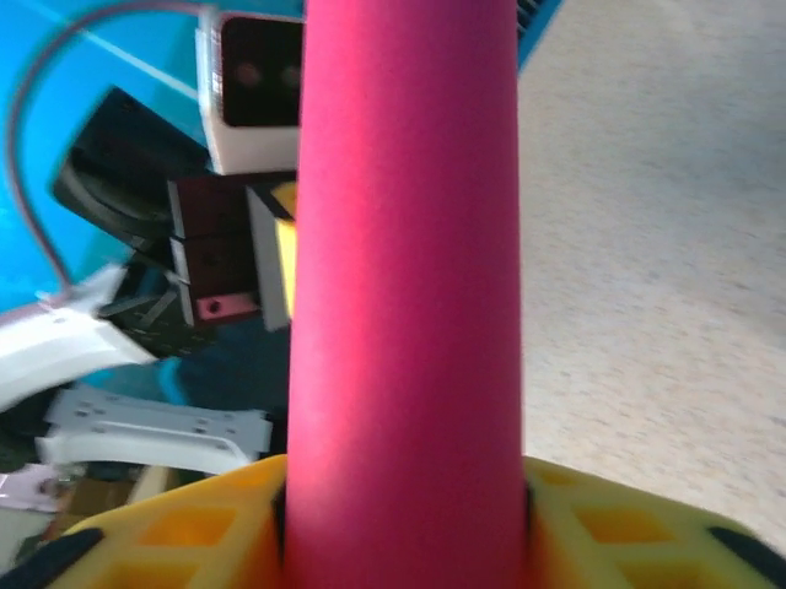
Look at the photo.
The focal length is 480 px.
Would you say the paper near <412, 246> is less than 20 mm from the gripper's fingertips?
No.
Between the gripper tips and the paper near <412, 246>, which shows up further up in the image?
The paper near <412, 246>.
